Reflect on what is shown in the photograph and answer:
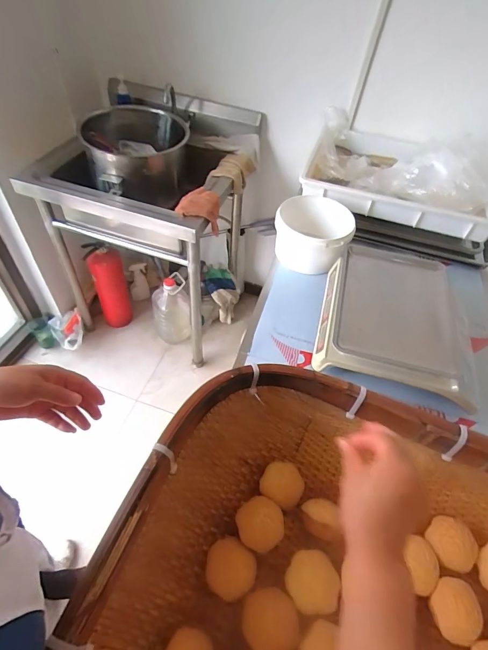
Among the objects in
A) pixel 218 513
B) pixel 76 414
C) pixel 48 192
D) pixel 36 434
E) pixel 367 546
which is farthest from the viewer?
pixel 36 434

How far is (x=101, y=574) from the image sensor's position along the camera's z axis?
13.85 inches

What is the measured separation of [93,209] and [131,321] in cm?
74.5

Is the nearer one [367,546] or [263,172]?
[367,546]

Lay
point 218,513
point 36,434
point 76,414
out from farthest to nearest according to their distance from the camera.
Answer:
point 36,434
point 218,513
point 76,414

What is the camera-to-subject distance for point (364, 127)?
134.6 cm

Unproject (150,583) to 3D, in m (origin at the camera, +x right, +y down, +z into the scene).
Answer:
(-0.119, 0.329, 0.463)

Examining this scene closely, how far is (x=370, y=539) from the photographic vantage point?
1.010ft

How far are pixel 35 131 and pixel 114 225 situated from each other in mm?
368

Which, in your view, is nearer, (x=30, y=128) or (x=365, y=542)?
(x=365, y=542)

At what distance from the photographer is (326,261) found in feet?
3.121

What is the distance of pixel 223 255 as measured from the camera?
6.458ft

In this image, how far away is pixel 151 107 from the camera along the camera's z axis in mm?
1268

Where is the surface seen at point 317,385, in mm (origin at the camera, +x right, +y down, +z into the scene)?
(109, 90, 539)

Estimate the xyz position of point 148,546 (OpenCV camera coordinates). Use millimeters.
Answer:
(-122, 283, 462)

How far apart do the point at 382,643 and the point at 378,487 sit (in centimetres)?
10.8

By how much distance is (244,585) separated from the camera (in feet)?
1.594

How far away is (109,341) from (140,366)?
207 mm

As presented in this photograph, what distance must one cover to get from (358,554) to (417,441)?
27.2 cm

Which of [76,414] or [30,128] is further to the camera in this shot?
[30,128]

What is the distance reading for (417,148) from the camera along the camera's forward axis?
1.176m

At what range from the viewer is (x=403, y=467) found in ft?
1.047

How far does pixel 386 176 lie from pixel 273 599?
3.586 ft
